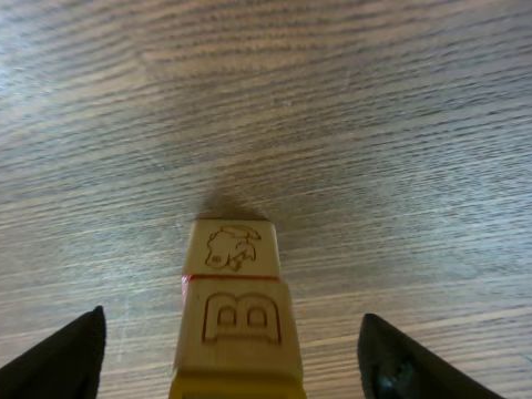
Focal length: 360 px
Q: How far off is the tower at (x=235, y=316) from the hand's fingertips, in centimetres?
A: 0.4
